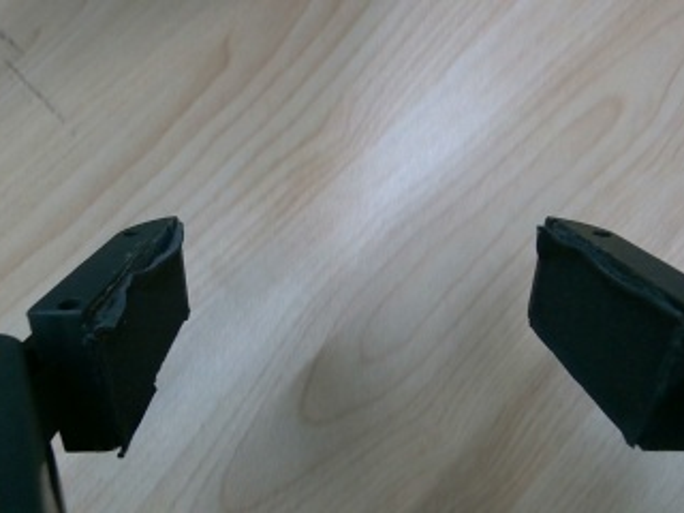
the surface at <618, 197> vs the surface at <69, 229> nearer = surface at <618, 197>
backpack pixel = Not in frame.
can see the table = 1.
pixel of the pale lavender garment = Pale lavender garment not visible.
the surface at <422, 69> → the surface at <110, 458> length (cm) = 15.3
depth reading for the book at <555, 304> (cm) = Not found.
